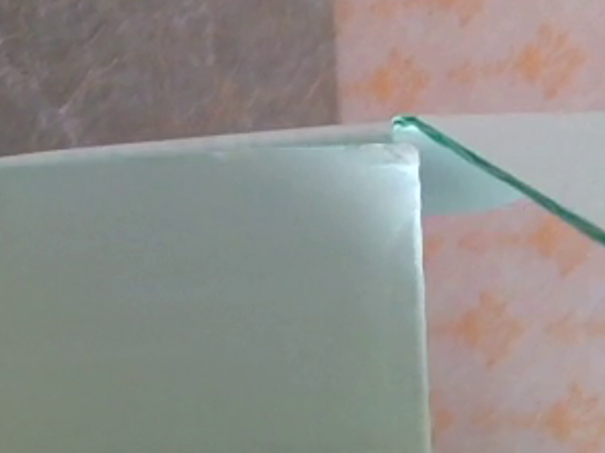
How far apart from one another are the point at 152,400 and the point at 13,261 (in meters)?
0.017

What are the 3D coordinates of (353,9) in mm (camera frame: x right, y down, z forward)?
(45, -196, 729)

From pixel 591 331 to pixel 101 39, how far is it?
447 millimetres

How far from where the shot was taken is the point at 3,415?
0.068 meters

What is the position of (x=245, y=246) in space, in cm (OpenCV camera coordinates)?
(-0.5, 0.2, 7.0)

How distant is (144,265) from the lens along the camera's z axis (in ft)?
0.226

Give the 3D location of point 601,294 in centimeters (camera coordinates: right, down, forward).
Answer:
(22.4, 5.1, 63.8)

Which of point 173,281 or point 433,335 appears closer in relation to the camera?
point 173,281

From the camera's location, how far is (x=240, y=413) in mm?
71

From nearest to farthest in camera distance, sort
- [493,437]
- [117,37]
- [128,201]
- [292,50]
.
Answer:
[128,201] → [117,37] → [292,50] → [493,437]

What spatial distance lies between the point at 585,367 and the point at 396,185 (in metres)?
0.613

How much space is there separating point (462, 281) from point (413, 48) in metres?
0.204

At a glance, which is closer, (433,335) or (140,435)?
(140,435)

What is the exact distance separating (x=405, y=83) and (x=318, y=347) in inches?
25.83

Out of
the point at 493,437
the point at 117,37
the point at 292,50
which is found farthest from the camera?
the point at 493,437

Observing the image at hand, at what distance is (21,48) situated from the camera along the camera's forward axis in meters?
0.309

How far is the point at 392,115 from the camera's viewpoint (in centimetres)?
71.0

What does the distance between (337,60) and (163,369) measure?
68.5 cm

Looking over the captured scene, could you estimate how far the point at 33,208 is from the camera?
0.219ft

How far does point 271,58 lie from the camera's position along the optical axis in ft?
1.778

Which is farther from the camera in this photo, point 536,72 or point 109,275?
point 536,72

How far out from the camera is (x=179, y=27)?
42.6cm

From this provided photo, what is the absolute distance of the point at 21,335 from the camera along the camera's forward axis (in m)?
0.068
